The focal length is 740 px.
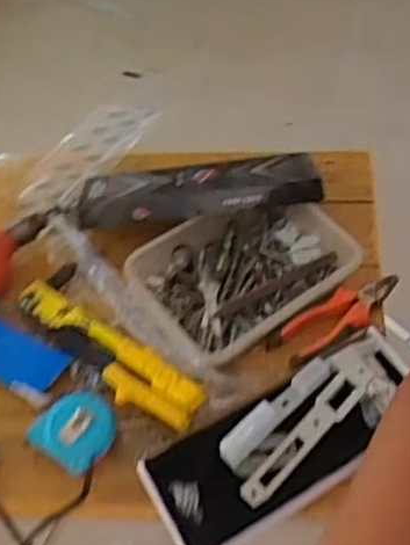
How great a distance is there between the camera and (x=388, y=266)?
1.664 meters

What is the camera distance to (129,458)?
72.7 cm

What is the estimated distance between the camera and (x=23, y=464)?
73.9 centimetres

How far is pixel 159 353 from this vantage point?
2.503 ft

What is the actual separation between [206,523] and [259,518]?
52 mm

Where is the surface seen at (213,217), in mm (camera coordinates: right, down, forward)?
(10, -64, 849)

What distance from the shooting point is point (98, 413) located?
2.434 feet

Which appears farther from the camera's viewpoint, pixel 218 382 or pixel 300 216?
pixel 300 216

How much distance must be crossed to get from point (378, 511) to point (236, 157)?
0.585 metres

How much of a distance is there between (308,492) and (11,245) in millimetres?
426

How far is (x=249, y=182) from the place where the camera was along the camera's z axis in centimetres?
87.3

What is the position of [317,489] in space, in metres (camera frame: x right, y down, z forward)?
(0.105, 0.199, 0.692)

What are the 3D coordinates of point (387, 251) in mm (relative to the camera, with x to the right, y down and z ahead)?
(420, -49, 1669)

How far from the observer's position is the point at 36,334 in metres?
0.829

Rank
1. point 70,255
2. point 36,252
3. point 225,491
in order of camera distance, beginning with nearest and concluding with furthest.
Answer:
point 225,491, point 70,255, point 36,252

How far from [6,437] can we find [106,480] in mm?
123

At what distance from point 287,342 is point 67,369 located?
23.3 centimetres

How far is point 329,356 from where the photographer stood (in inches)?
29.92

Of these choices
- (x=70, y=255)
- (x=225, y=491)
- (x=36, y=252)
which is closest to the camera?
(x=225, y=491)

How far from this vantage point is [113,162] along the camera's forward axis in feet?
3.221

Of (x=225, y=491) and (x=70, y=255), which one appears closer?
(x=225, y=491)

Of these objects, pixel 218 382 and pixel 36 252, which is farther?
pixel 36 252

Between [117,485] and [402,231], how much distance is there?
1.136 metres
